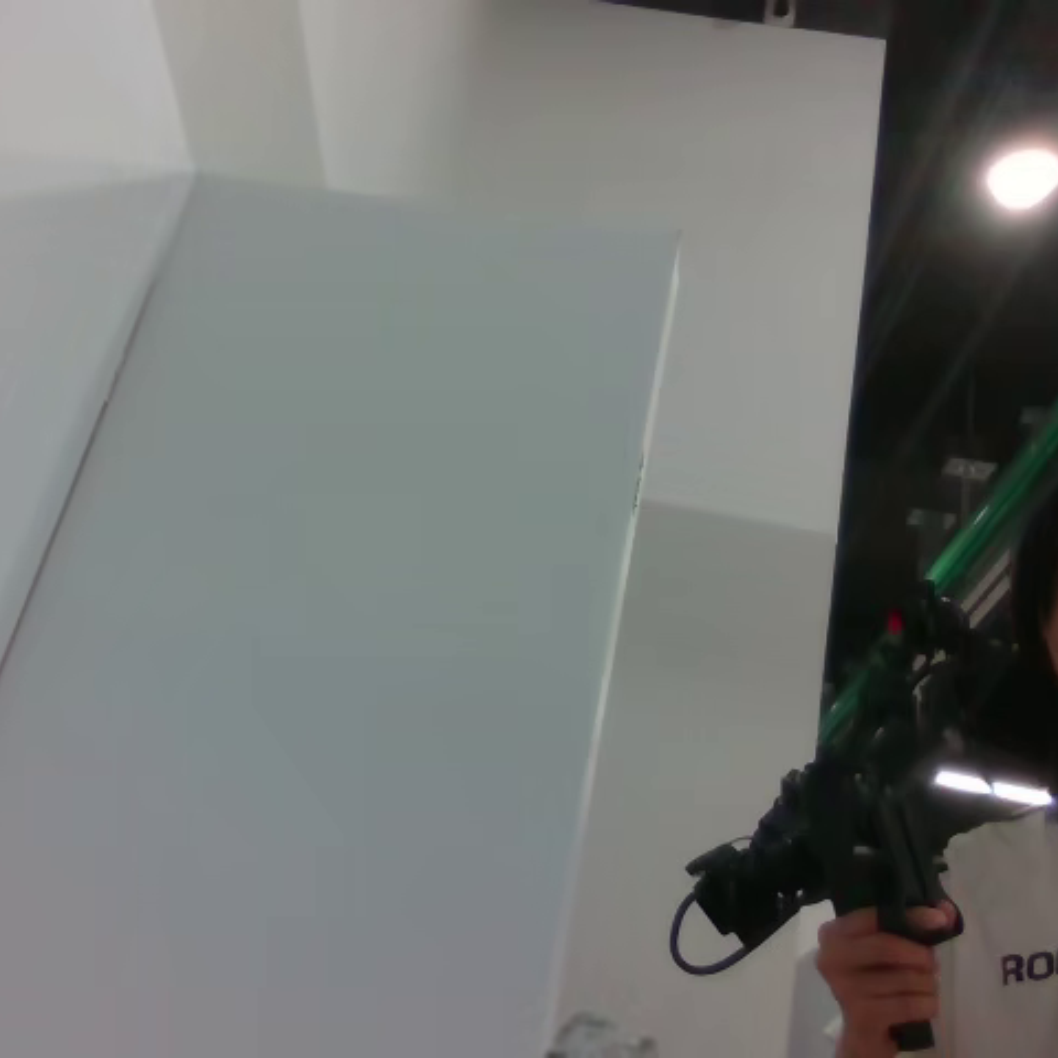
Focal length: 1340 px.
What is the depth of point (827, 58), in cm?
243.0
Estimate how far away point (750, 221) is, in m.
2.275
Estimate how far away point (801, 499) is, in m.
2.038
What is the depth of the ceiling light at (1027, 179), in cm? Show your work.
Real size ~ 15.2 cm
Opposite edges: (1002, 154), (1046, 197)
Size in pixels = sqrt((1046 - 1002)**2 + (197 - 154)**2) = 62 px
Distance from the camera = focal length * real size / size in pixels = 1340 * 15.2 / 62 = 328.5 cm
